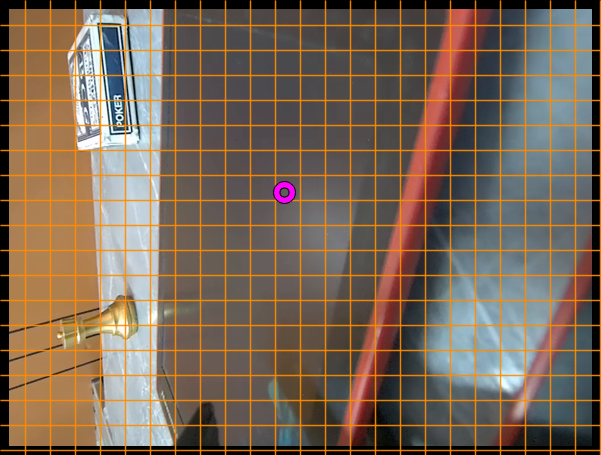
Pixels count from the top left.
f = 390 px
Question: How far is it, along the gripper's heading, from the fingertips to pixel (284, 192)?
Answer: 2.9 cm

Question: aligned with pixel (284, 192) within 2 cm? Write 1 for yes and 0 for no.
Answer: 0

